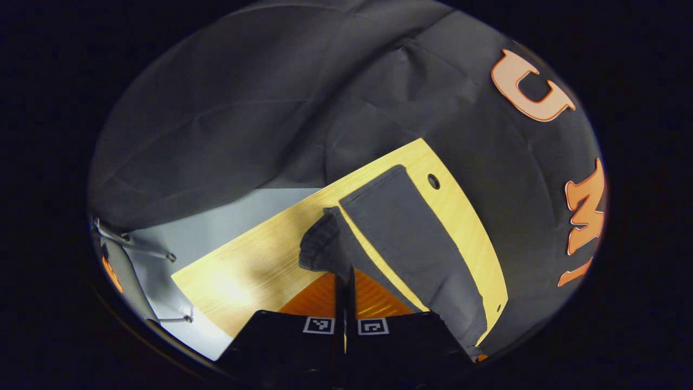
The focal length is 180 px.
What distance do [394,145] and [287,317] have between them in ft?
2.437

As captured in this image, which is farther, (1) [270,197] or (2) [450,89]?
(1) [270,197]

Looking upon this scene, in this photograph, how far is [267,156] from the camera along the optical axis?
2.093 ft

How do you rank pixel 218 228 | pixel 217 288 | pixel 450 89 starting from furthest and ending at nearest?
1. pixel 218 228
2. pixel 450 89
3. pixel 217 288

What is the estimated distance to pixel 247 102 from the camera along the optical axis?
36.2cm

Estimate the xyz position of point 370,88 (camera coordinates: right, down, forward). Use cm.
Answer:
(9.1, -46.6, 52.1)

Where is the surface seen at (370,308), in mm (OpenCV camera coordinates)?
(15, 73, 82)

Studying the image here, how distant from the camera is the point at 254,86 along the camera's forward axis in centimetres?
32.4

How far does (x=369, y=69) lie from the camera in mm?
449

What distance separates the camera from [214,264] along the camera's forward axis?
163 mm

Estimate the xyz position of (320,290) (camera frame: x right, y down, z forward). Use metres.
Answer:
(-0.018, 0.072, 0.104)

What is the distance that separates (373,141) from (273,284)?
2.289 feet

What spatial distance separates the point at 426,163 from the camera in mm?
492

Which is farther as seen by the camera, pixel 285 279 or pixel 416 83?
pixel 416 83

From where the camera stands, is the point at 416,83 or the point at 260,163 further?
the point at 260,163

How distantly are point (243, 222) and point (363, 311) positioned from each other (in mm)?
924

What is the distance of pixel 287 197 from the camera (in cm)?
97.9

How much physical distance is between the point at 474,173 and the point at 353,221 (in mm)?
472

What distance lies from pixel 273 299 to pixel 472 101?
0.704 m

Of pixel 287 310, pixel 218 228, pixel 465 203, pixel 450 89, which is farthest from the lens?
pixel 218 228

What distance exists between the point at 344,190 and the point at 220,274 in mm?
249

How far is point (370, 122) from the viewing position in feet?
2.100

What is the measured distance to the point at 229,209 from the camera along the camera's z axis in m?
0.801
